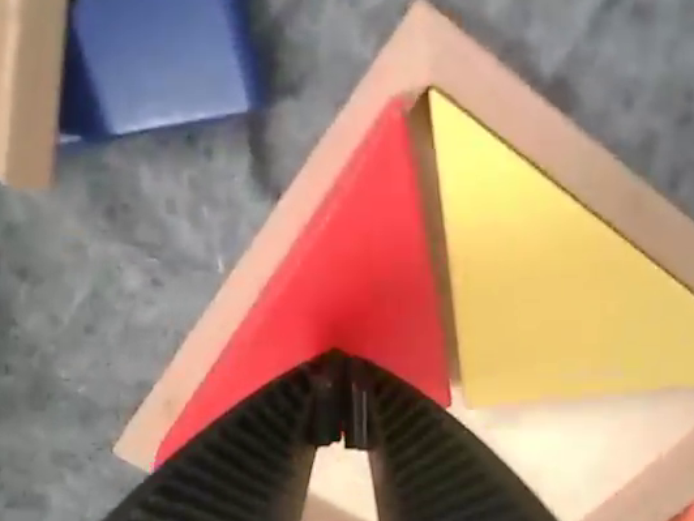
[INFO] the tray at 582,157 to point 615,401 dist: 0.060 m
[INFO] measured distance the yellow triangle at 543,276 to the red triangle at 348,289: 0.039 m
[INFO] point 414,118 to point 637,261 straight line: 0.052 m
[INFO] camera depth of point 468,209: 0.113 m
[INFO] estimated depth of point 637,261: 0.115 m
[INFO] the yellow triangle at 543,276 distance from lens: 0.119 m
